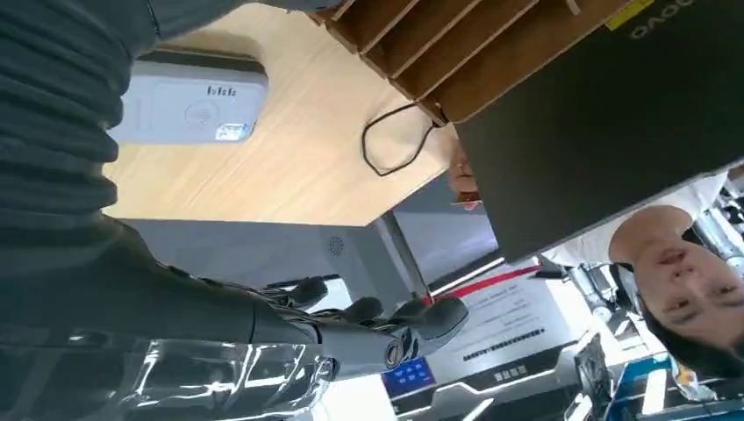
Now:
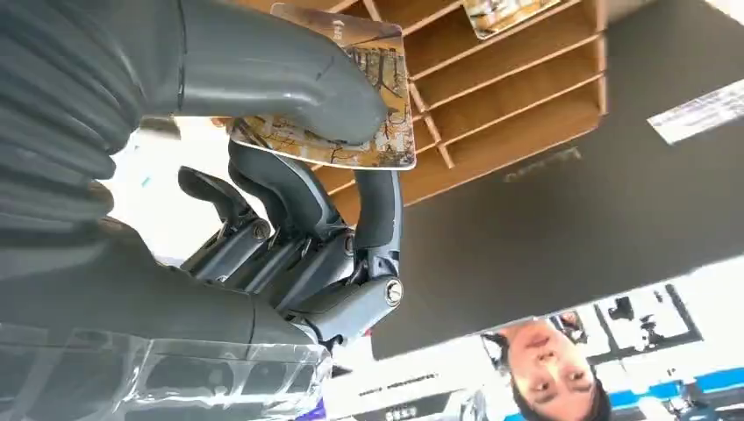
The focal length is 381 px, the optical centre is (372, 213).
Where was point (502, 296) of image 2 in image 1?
[659, 161]
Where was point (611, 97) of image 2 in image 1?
out of view
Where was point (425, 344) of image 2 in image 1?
[569, 235]
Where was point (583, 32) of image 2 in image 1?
out of view
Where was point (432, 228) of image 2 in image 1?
[550, 115]
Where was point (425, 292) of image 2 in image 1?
[556, 182]
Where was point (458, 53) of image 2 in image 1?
out of view
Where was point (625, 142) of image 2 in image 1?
out of view
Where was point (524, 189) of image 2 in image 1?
[664, 38]
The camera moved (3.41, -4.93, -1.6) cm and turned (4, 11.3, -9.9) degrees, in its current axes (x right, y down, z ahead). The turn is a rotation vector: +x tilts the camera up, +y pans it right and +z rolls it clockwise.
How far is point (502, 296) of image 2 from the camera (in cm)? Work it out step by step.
Match in image 1: (659, 161)
Lens distortion: small
With the camera's turn undone = (659, 161) rotated by (-4, -11.3, 9.9) degrees = (557, 230)
Shift in y = 230 - 296 = -66 px
Pixels from centre = 230 - 213 = 17 px
Depth = (focal length * move down - pixels from centre * move ahead) / shift = (381 * (-4.93) - 17 * (-1.6)) / (-66) = (-1878.33 - (-27.2)) / (-66) = -1851.13 / (-66) = 28.0 cm
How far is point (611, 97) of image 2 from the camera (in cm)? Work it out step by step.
Match in image 1: out of view, so can't triangulate
Depth by eye: about 30.9 cm
